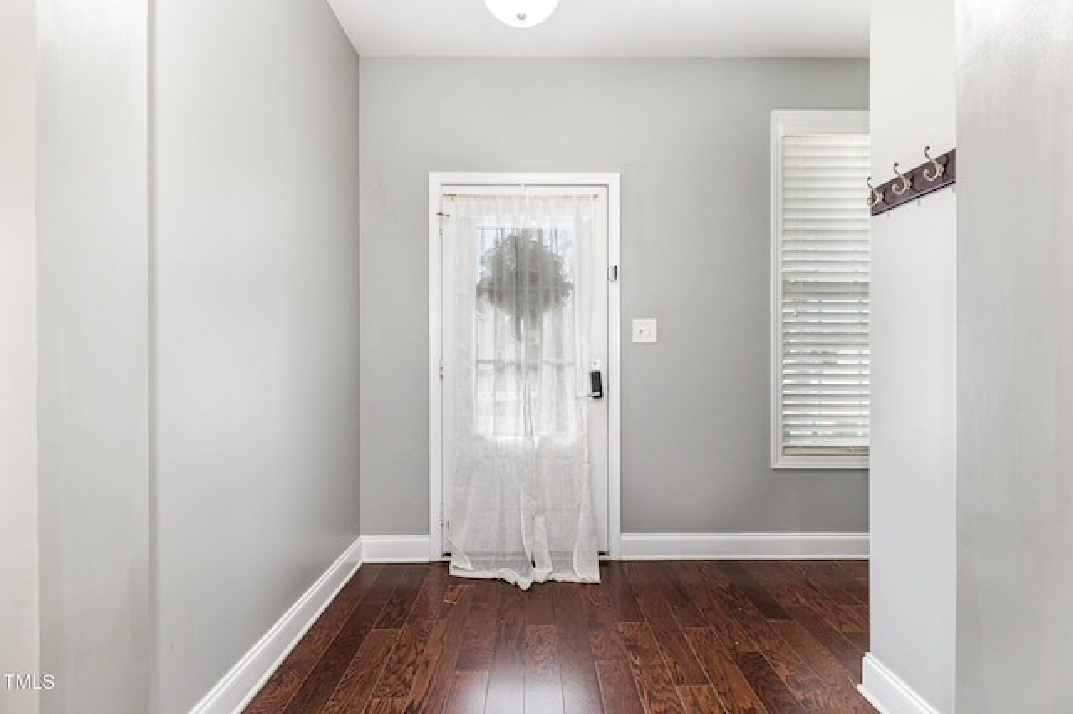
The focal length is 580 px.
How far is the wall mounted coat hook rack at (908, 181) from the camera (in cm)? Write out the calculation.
Opposite edges: (868, 194), (956, 159)
Real size ≈ 26.7 cm
Size in pixels = sqrt((956 - 868)^2 + (194 - 159)^2) = 95 px
Distance = focal length * real size / size in pixels = 580 * 26.7 / 95 = 163.0 cm
